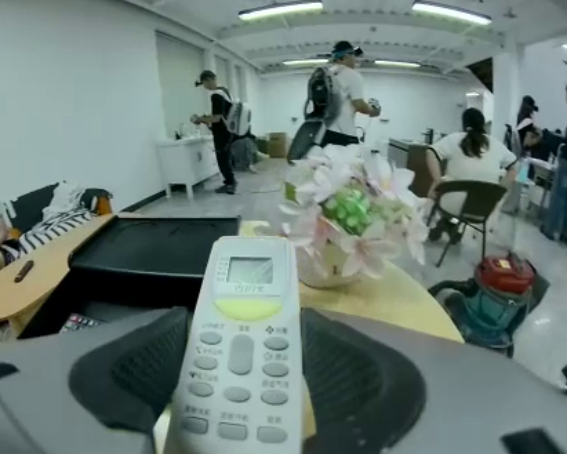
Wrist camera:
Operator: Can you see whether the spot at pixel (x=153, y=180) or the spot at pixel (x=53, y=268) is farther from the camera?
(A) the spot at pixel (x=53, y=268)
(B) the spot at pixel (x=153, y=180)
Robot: B
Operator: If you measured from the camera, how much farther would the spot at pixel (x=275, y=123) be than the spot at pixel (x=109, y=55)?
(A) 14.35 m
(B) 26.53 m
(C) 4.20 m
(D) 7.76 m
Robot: C
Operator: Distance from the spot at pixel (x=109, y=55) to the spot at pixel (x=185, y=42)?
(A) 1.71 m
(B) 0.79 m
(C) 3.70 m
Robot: A
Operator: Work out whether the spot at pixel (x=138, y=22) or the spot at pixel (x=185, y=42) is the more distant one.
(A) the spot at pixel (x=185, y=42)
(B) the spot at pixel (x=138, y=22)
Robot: A
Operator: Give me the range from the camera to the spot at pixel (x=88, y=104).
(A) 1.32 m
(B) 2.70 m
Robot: A
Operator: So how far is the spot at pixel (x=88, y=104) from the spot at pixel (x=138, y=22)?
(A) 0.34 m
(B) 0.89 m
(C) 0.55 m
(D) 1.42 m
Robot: D
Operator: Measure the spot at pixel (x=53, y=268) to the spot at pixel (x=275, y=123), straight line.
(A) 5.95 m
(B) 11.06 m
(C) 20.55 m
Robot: A
